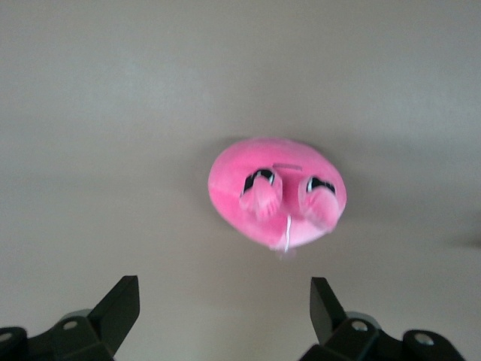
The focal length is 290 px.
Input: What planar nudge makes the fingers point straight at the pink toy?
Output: 0.042 meters to the right, then 0.046 meters up
